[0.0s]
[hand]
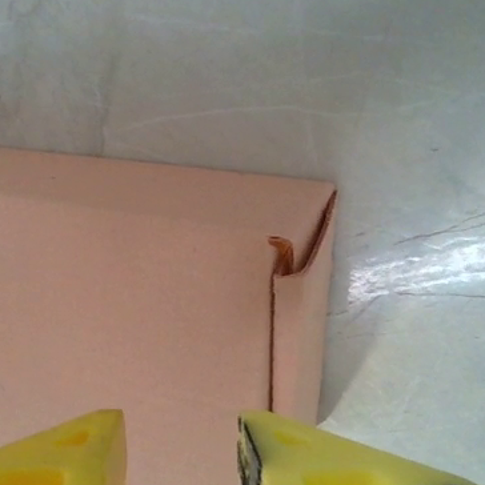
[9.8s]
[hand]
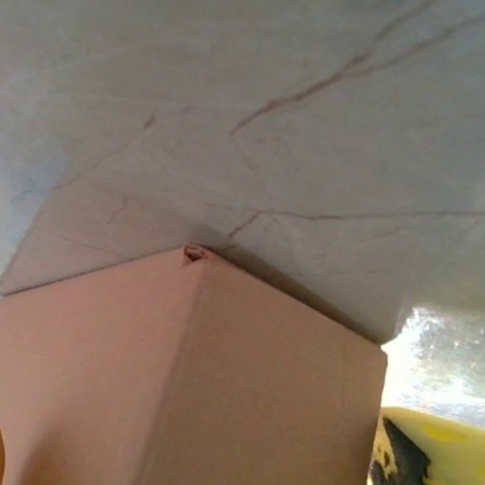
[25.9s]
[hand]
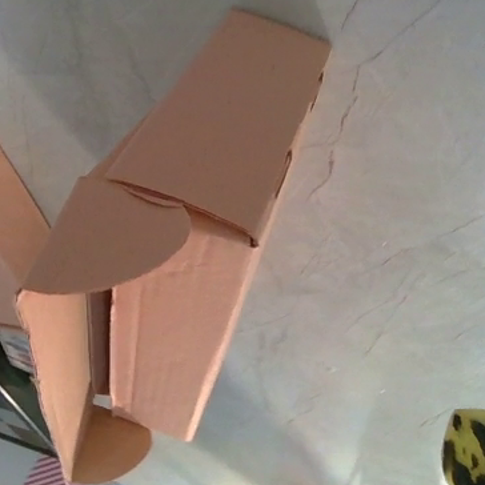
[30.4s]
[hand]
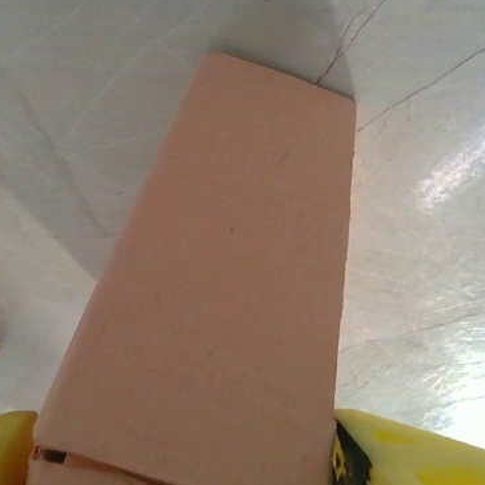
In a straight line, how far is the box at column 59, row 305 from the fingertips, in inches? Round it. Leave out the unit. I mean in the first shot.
2
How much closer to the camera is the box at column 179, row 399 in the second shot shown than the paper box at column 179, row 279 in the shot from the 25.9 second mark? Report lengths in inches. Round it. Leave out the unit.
3
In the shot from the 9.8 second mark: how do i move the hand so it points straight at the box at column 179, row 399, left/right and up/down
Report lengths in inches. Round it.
0 left; 1 up
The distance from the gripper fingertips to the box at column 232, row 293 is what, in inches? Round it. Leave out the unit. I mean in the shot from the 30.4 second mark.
1
